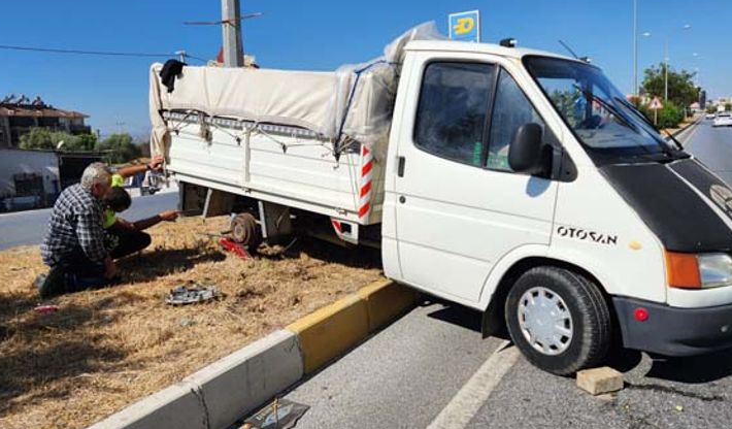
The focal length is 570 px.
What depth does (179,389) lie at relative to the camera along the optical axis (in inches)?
126

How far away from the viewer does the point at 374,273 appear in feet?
18.7

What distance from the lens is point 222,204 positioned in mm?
6855

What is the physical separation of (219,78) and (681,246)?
4.93 meters

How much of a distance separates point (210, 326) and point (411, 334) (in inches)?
62.5

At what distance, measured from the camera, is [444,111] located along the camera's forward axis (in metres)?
4.27

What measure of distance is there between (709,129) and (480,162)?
177 ft

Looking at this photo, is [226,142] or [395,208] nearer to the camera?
[395,208]

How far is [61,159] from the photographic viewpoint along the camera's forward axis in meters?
46.1

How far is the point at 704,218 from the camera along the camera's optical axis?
3392mm

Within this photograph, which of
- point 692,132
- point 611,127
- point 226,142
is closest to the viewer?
point 611,127

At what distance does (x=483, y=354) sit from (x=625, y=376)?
0.96 metres

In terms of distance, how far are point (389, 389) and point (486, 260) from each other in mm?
1101

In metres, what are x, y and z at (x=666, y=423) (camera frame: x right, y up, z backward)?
(1.68, -1.16, -3.18)

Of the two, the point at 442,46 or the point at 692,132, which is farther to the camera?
the point at 692,132

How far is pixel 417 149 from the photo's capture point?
14.3 feet

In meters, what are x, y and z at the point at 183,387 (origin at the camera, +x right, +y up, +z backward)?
(-1.02, -0.96, -3.22)

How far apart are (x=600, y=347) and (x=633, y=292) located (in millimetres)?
417

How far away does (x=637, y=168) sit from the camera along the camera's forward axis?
3.61m

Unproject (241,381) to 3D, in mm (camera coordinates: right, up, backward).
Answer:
(-751, -1007, -3494)

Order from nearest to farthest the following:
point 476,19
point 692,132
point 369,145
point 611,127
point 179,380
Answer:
1. point 179,380
2. point 611,127
3. point 369,145
4. point 476,19
5. point 692,132

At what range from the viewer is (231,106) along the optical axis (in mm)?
6178

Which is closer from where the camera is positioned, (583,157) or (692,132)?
(583,157)
